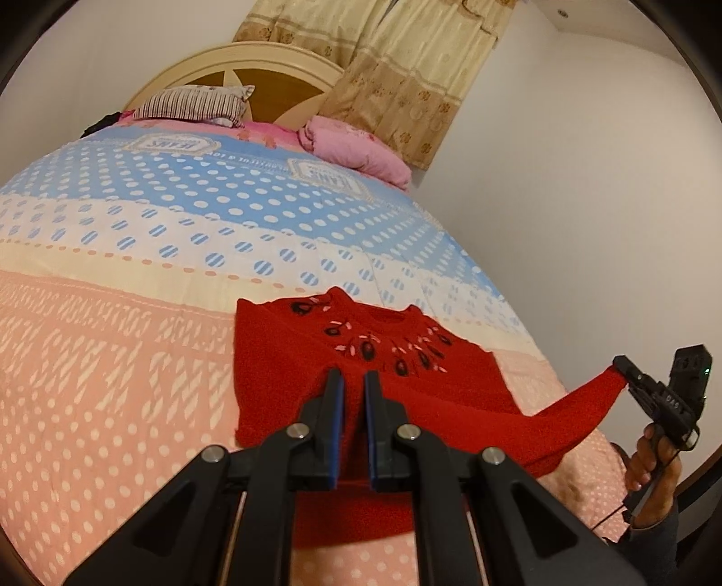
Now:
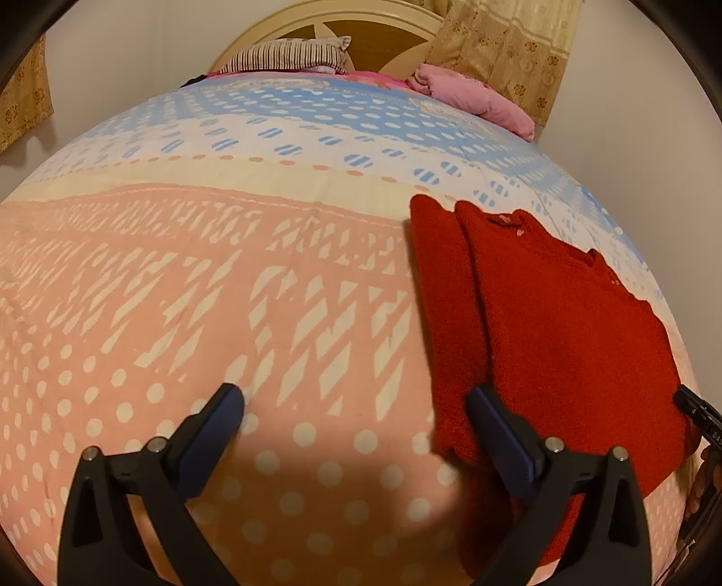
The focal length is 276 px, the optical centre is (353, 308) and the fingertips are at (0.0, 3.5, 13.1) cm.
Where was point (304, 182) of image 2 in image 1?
[177, 285]
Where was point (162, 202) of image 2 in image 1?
[90, 300]
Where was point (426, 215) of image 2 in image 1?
[242, 316]
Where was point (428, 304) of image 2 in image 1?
[237, 373]
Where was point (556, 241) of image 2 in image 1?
[364, 309]
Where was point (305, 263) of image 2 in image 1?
[175, 349]
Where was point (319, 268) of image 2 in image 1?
[182, 352]
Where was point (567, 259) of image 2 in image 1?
[370, 323]
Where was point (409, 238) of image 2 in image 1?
[235, 328]
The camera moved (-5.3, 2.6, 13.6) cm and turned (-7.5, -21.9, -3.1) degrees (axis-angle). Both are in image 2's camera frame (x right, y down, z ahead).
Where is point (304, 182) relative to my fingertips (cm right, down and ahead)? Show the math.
Same point in image 1: (177, 285)
Lens distortion: too large to triangulate
Estimated depth ≈ 21.2 cm
Right of the camera ≈ -4.1 cm
Down from the camera ≈ -10.5 cm
From the fingertips = (right, down, depth) - fingertips = (-4.1, -10.5, 21.2) - (0.0, 3.5, 13.1) = (-4.1, -14.0, 8.1) cm
Between the fingers? no
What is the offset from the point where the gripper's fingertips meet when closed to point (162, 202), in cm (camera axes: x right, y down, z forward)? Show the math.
Same point in image 1: (90, 300)
Lens distortion: too large to triangulate
Estimated depth ≈ 17.1 cm
Right of the camera ≈ -15.3 cm
Down from the camera ≈ -8.5 cm
From the fingertips = (right, down, depth) - fingertips = (-15.3, -8.5, 17.1) - (0.0, 3.5, 13.1) = (-15.3, -12.0, 4.0) cm
Between the fingers? no
